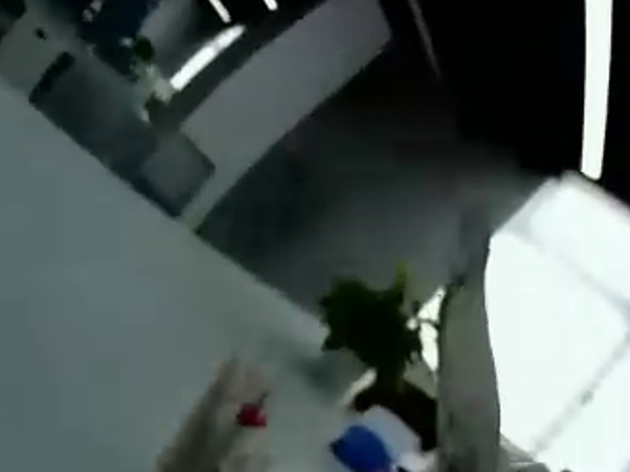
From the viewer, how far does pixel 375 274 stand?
277.7 cm

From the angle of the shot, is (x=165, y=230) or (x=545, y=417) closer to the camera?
(x=165, y=230)

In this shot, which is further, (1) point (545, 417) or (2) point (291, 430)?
(1) point (545, 417)

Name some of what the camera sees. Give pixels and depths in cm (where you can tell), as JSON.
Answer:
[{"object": "potted plant", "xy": [375, 325], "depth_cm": 109.7}, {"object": "red-capped pump bottle", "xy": [241, 451], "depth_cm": 32.0}, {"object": "white tube", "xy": [193, 425], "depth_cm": 33.2}, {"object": "thin pale strip", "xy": [466, 352]}, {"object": "white table", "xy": [25, 276]}]

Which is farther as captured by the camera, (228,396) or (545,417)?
(545,417)

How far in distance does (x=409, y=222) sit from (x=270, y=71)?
4.890 feet

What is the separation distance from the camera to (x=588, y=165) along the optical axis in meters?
2.146

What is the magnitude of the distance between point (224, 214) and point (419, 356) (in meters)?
2.808

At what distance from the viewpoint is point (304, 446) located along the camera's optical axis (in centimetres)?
67.0

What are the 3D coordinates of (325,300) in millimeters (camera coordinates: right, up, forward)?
(29, -184, 1163)

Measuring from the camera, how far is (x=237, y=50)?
2.709 metres

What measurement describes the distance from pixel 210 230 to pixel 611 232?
3.239 metres

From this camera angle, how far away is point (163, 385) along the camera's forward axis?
52.0cm

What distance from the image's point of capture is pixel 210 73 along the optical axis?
2.720 metres

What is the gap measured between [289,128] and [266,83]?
0.450m

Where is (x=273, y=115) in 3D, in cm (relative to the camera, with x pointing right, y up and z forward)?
(-35.0, 88.0, 293.0)

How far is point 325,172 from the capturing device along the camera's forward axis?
3.364 meters

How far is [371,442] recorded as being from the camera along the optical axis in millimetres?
725
